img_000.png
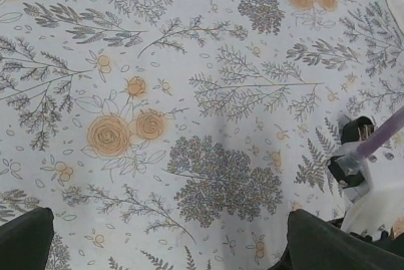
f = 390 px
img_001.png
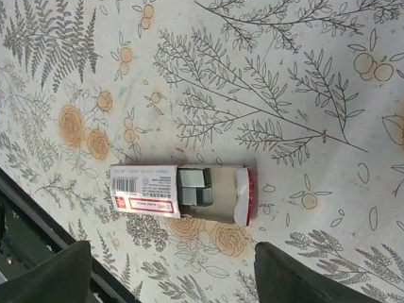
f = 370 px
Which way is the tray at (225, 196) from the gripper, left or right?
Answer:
right
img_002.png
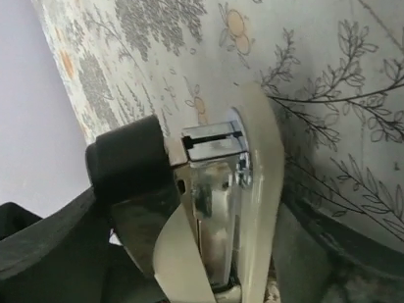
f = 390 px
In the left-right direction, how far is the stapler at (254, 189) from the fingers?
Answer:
2.0 centimeters right
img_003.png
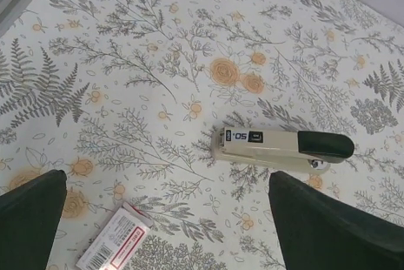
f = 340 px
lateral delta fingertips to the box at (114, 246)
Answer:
5.3 centimeters left
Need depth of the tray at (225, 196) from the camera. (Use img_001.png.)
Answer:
25.1 centimeters
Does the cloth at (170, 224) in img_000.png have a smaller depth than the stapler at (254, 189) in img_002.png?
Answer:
no
